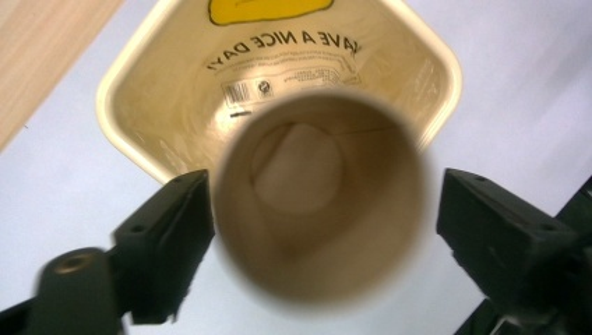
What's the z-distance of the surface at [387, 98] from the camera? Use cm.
roughly 23.7 centimetres
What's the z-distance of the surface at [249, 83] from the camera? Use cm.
roughly 28.5 centimetres
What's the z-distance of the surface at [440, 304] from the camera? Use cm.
roughly 34.6 centimetres
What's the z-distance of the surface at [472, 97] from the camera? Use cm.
roughly 32.1 centimetres
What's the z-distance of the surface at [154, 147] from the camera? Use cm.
roughly 16.9 centimetres
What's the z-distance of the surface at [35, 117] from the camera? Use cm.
roughly 28.5 centimetres
